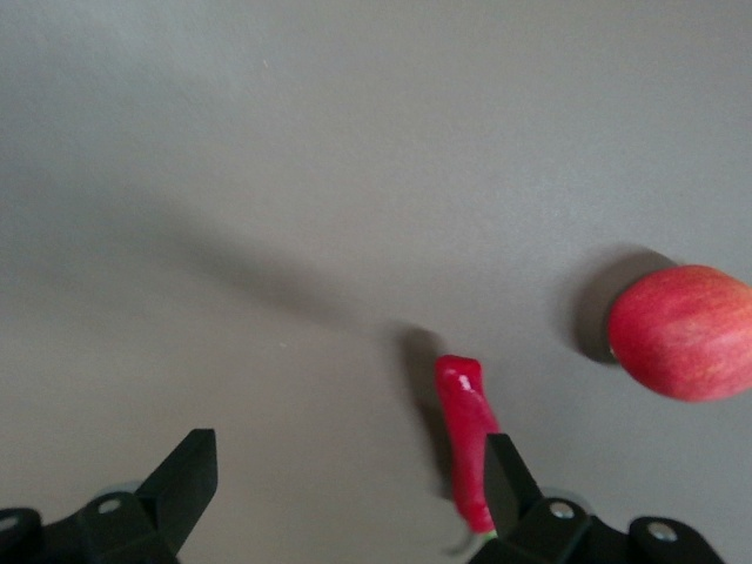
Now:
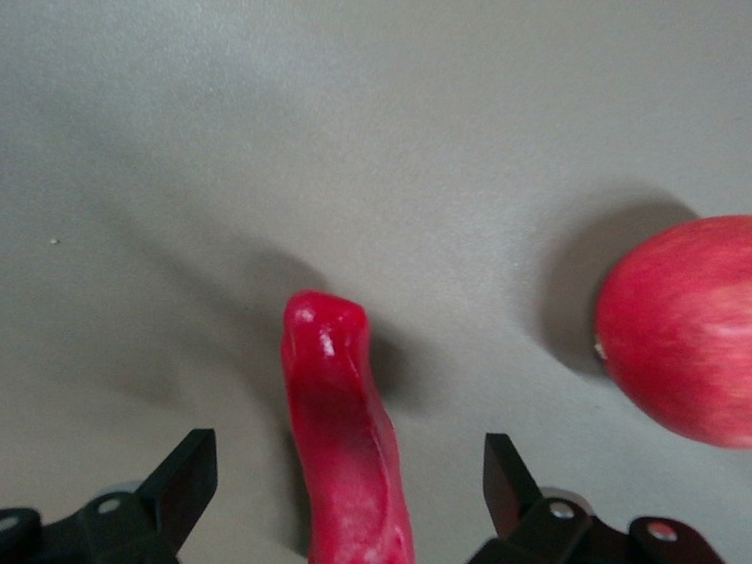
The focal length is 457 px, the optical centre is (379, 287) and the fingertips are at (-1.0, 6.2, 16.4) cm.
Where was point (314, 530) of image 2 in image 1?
[460, 485]
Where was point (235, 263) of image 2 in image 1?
[388, 338]
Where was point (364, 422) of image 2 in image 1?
[486, 422]
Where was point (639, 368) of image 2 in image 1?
[635, 366]
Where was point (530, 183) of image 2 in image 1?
[552, 256]
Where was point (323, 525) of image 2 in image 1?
[466, 482]
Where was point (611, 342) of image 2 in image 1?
[618, 351]
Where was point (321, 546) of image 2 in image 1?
[465, 494]
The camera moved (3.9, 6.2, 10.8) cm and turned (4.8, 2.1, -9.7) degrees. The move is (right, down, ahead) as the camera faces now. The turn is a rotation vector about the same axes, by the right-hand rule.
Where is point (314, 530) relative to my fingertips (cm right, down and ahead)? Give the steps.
Match in image 1: (460, 485)
Lens distortion: small
Without the rotation = (460, 485) rotated by (-4.8, -2.1, 9.7) degrees = (407, 541)
Disparity in x = 407 - 314 = 93 px
Pixels from centre = 407 - 379 = 28 px
Depth = (focal length * move right - pixels from centre * move ahead) / disparity = (457 * 3.9 - 28 * 10.8) / 93 = (1782.3 - 302.4) / 93 = 1479.9 / 93 = 15.9 cm
Right of the camera ≈ -2.3 cm
Down from the camera ≈ 8.6 cm
Offset = (right, down, depth) - fingertips = (-2.3, 8.6, 15.9) - (-1.0, 6.2, 16.4) = (-1.3, 2.4, -0.5) cm
Would the fingertips close on that exact spot? no
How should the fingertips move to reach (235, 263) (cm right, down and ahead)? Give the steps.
Match in image 1: (388, 338)
Lens distortion: small
Without the rotation = (388, 338) rotated by (-4.8, -2.1, 9.7) degrees = (359, 376)
Disparity in x = 359 - 235 = 124 px
Pixels from centre = 359 - 379 = -20 px
Depth = (focal length * move right - pixels from centre * move ahead) / disparity = (457 * 3.9 - (-20) * 10.8) / 124 = (1782.3 - (-216)) / 124 = 1998.3 / 124 = 16.1 cm
Right of the camera = (x - centre x) * depth / focal length = (235 - 379) * 16.1 / 457 = -5.1 cm
Down from the camera = (y - centre y) * depth / focal length = (263 - 287) * 16.1 / 457 = -0.8 cm
Offset = (right, down, depth) - fingertips = (-5.1, -0.8, 16.1) - (-1.0, 6.2, 16.4) = (-4.1, -7.0, -0.3) cm
Would the fingertips close on that exact spot? no
